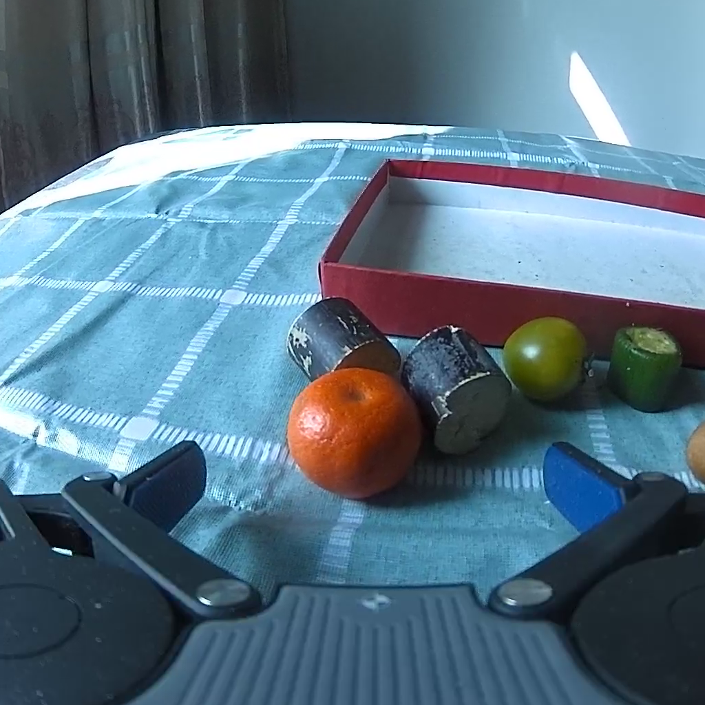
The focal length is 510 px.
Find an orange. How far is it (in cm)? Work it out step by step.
Pixel: (353, 427)
Opposite edges: (292, 406), (416, 455)
Size in pixels = √((416 − 292)² + (455 − 406)²) = 133 px
Physical size ≈ 4.3 cm
Distance = focal length × physical size ÷ size in pixels = 510 × 4.3 ÷ 133 = 16.5 cm
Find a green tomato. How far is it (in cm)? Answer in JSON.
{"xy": [548, 349], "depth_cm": 19.1}
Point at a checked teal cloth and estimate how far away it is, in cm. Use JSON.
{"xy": [116, 318], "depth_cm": 25.2}
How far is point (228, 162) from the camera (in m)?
0.51
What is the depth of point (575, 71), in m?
1.01
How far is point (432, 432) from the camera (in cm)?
17.0
